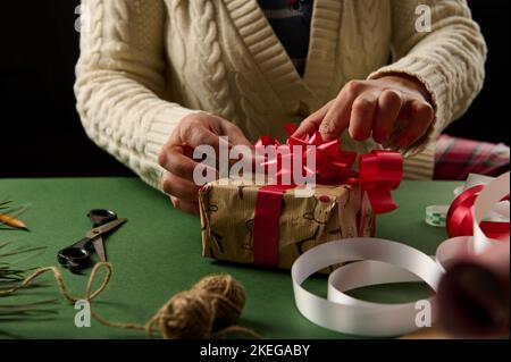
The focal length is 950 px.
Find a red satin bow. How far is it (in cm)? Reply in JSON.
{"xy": [326, 173], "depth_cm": 99.2}
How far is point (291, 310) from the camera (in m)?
0.890
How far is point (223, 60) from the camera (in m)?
1.310
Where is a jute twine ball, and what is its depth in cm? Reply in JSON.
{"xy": [202, 309], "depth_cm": 82.9}
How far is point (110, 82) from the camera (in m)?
1.290
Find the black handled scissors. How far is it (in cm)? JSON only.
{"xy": [91, 237], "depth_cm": 103.8}
